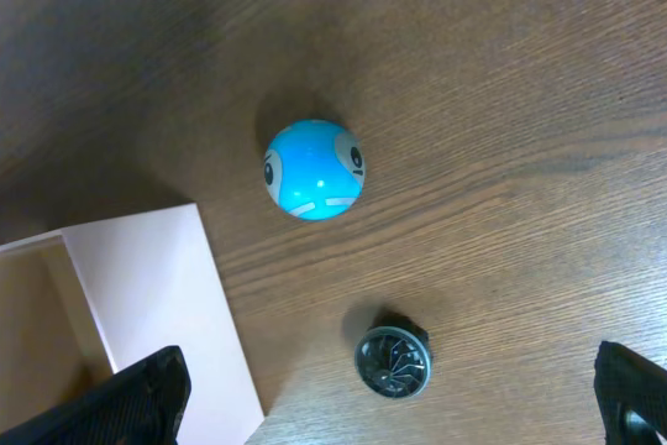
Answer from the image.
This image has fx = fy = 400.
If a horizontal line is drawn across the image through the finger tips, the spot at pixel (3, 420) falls below it.
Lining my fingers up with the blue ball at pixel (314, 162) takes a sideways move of 3.7 cm left.
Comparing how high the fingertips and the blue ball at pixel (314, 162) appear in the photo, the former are lower.
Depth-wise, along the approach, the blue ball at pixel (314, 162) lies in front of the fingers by 14.1 cm.
